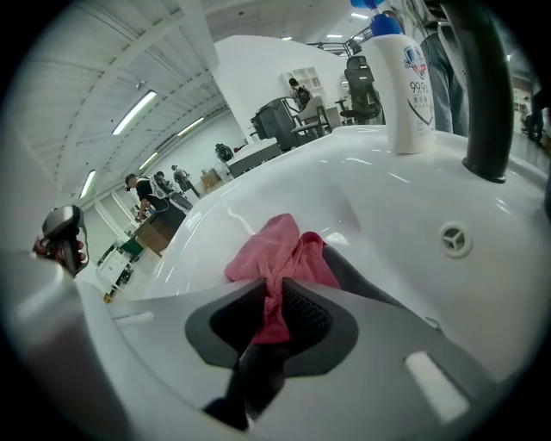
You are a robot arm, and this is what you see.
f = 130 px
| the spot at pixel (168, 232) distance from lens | 1.95m. |
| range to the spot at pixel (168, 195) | 1.79m. |
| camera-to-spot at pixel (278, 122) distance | 2.13m. |
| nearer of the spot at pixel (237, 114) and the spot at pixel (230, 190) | The spot at pixel (230, 190). |
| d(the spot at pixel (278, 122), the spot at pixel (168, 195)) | 2.33m. |
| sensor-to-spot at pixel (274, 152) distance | 0.93m. |
